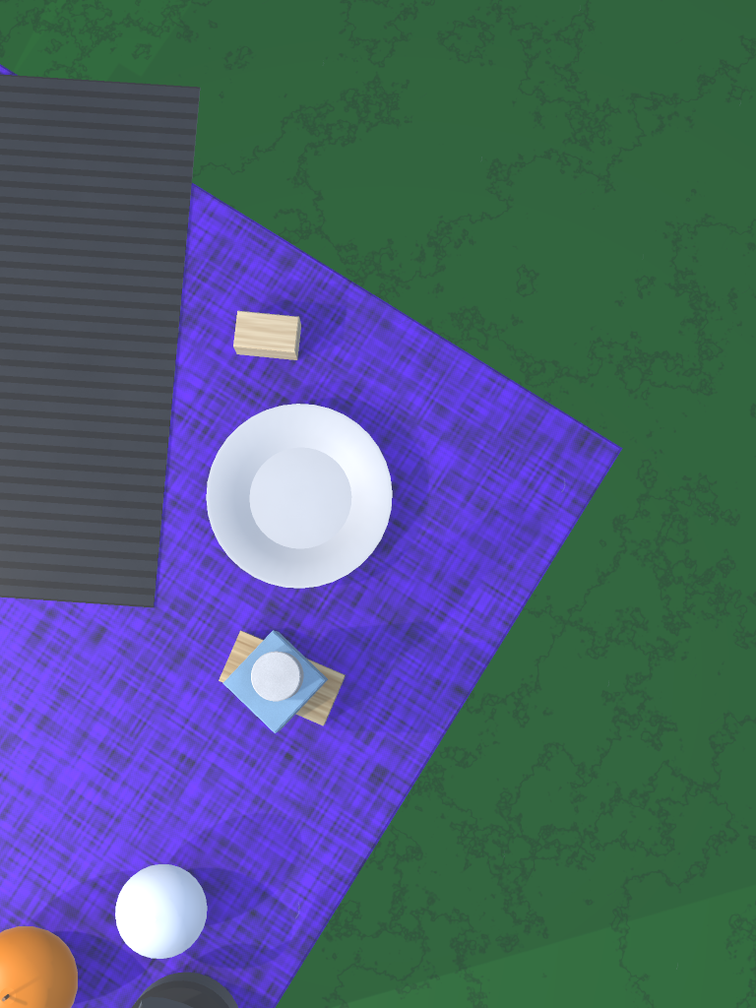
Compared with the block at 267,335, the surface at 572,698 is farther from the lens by 83.1 centimetres.
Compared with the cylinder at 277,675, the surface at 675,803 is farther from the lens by 93.3 centimetres.
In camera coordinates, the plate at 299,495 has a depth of 103.7 centimetres.
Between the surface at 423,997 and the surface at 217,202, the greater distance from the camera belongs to the surface at 423,997.
